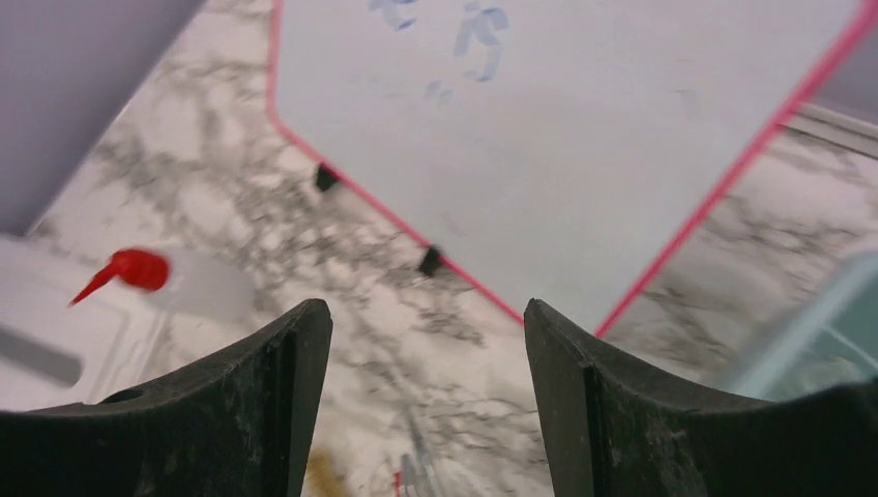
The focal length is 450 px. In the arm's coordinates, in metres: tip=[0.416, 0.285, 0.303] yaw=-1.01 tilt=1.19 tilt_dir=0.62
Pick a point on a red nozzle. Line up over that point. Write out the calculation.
Red nozzle: at (136, 264)
Going straight down, the gripper lands at: (486, 365)
Error right in the image ≈ -0.257 m
Error up in the image ≈ 0.070 m
Image right, in the arm's axes = (cos(yaw), sin(yaw)) = (cos(-1.01), sin(-1.01)) = (0.532, -0.847)
Image up, in the arm's axes = (-sin(yaw), cos(yaw)) = (0.847, 0.532)
Move = error right × image right + error up × image up = -0.257 × (0.532, -0.847) + 0.070 × (0.847, 0.532) = (-0.077, 0.255) m
Goal = tip + move = (0.416, 0.285) + (-0.077, 0.255) = (0.339, 0.540) m
Length of the move = √((-0.077)² + 0.255²) = 0.266 m
Lined up before the move (within 0.02 m)? 0.266 ≥ 0.02, so no
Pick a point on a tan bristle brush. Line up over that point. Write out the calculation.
Tan bristle brush: at (318, 475)
Going straight down, the gripper lands at: (486, 365)
Error right in the image ≈ -0.159 m
Error up in the image ≈ -0.097 m
Image right, in the arm's axes = (cos(yaw), sin(yaw)) = (cos(-1.01), sin(-1.01)) = (0.532, -0.847)
Image up, in the arm's axes = (-sin(yaw), cos(yaw)) = (0.847, 0.532)
Move = error right × image right + error up × image up = -0.159 × (0.532, -0.847) + (-0.097) × (0.847, 0.532) = (-0.167, 0.083) m
Goal = tip + move = (0.416, 0.285) + (-0.167, 0.083) = (0.249, 0.368) m
Length of the move = √((-0.167)² + 0.083²) = 0.186 m
Lined up before the move (within 0.02 m)? 0.186 ≥ 0.02, so no
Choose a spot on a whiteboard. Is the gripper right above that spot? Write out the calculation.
Whiteboard: at (547, 126)
Going straight down, the gripper lands at: (486, 365)
Error right in the image ≈ 0.059 m
Error up in the image ≈ 0.151 m
Image right, in the arm's axes = (cos(yaw), sin(yaw)) = (cos(-1.01), sin(-1.01)) = (0.532, -0.847)
Image up, in the arm's axes = (-sin(yaw), cos(yaw)) = (0.847, 0.532)
Move = error right × image right + error up × image up = 0.059 × (0.532, -0.847) + 0.151 × (0.847, 0.532) = (0.159, 0.030) m
Goal = tip + move = (0.416, 0.285) + (0.159, 0.030) = (0.575, 0.315) m
Length of the move = √(0.159² + 0.030²) = 0.162 m
Lined up (within 0.02 m)? 0.162 ≥ 0.02, so no
